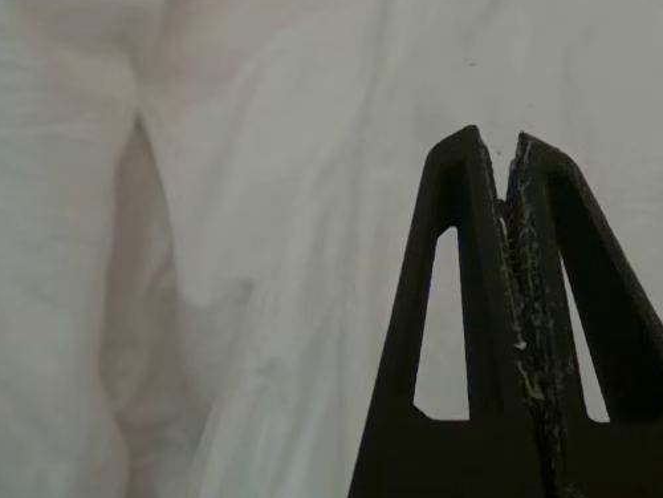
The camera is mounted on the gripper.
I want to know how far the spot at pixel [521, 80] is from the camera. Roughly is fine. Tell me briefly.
Close to 353 mm.

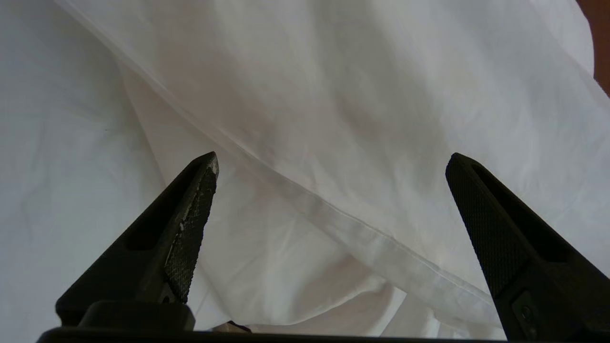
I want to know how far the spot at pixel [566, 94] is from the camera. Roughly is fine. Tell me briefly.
Close to 153 mm.

